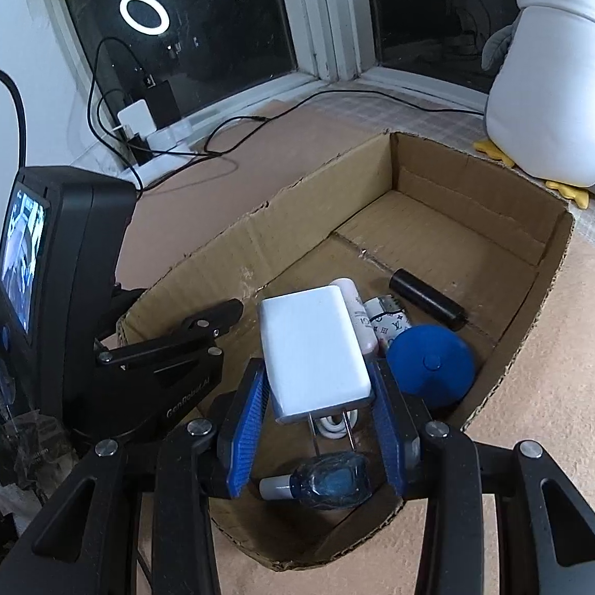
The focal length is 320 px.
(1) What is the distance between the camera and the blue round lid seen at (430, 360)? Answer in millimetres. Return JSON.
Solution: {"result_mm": 156}
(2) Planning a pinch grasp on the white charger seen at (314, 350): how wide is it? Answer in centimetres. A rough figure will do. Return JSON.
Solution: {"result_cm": 3}
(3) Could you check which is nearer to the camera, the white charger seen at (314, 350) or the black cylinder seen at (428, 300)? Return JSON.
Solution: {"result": "white charger"}
